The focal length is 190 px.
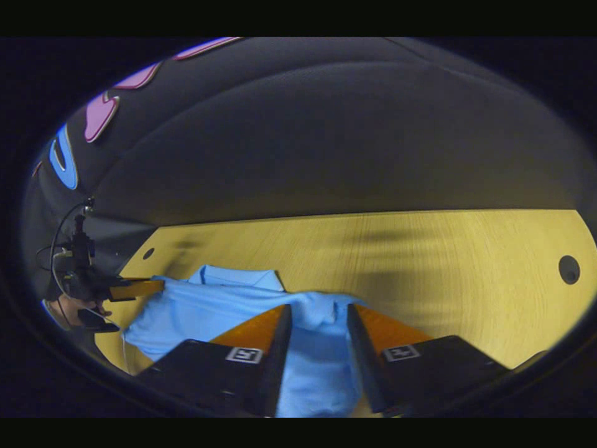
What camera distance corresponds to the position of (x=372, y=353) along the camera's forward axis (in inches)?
2.57

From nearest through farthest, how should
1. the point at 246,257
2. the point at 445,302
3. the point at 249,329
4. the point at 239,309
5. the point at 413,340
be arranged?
the point at 413,340
the point at 249,329
the point at 445,302
the point at 239,309
the point at 246,257

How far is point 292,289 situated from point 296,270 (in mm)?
31

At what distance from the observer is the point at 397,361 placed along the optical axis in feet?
0.16

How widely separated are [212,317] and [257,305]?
80mm

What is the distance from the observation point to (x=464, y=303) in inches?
4.65

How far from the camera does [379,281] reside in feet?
0.61

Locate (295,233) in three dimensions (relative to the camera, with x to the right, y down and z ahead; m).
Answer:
(-0.005, 0.016, 0.299)

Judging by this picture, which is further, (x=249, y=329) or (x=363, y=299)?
(x=363, y=299)

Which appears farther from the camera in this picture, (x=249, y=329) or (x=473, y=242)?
(x=473, y=242)

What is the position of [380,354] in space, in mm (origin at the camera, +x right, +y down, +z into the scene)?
(38, 70, 61)

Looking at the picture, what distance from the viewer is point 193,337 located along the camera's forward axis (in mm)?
185

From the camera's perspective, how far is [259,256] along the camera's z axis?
0.935 feet

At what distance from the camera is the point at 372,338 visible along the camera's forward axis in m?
0.08

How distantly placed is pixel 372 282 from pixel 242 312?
16.2 centimetres

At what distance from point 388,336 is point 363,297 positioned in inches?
4.16

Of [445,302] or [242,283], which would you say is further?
[242,283]

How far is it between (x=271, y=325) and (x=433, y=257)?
19.6 centimetres

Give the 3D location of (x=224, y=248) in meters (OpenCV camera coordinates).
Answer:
(-0.139, 0.049, 0.327)

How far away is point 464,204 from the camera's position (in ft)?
0.64

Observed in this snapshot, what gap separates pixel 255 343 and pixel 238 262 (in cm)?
22.0

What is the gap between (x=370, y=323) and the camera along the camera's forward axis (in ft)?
0.33

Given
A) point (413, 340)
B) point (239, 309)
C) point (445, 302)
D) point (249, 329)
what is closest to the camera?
point (413, 340)
